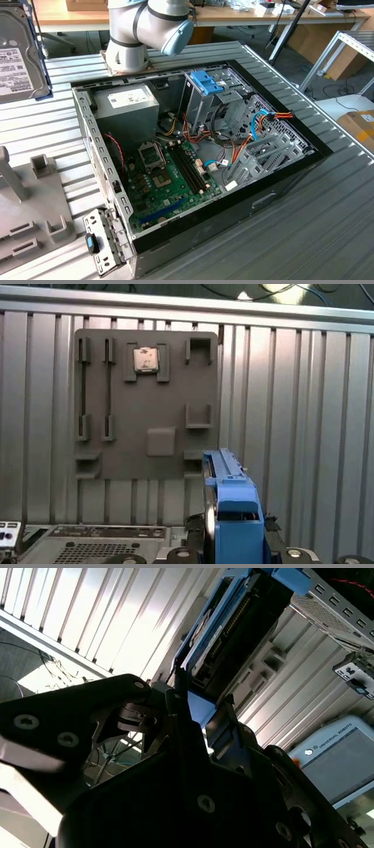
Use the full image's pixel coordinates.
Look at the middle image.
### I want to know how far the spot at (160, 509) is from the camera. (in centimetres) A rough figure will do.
Roughly 49 centimetres

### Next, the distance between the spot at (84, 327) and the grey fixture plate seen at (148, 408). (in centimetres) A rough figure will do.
Roughly 15 centimetres

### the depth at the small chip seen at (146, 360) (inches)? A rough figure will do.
Roughly 18 inches

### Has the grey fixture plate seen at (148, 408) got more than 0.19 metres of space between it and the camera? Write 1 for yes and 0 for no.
1

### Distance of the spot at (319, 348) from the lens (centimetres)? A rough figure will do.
Roughly 47 centimetres

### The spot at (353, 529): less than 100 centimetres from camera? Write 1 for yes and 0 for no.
1

